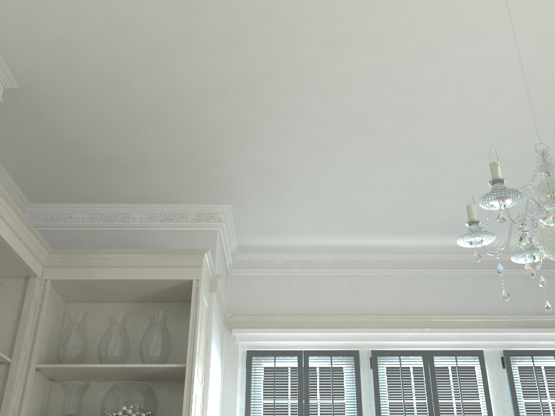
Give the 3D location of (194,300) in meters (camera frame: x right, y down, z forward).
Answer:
(-0.49, 0.55, 3.60)

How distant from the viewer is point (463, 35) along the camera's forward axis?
288 centimetres

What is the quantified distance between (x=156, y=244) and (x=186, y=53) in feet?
5.34

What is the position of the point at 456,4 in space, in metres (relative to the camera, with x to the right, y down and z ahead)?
(0.80, -0.91, 2.72)

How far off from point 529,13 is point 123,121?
2185 millimetres

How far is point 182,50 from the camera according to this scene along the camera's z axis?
2990mm

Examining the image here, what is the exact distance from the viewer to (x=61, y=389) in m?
3.72

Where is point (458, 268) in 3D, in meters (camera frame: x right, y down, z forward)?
(1.49, 0.49, 4.94)

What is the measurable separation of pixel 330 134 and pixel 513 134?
3.53ft

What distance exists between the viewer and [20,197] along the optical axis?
4.19 m

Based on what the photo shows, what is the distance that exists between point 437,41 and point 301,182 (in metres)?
1.42

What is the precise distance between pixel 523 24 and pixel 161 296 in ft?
8.56

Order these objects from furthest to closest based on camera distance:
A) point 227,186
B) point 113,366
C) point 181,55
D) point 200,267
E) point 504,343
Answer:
point 504,343
point 227,186
point 200,267
point 113,366
point 181,55

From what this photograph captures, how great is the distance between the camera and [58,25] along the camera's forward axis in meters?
2.86

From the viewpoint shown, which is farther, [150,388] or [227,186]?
[227,186]

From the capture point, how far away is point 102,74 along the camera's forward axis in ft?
10.3

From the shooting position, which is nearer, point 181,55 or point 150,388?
point 181,55

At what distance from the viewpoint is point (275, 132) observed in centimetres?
355

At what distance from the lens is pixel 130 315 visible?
3.95 m

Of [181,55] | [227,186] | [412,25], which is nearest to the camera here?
[412,25]

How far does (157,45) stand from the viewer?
296 centimetres

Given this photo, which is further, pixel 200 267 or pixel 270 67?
pixel 200 267

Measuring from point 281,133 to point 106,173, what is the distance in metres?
1.21
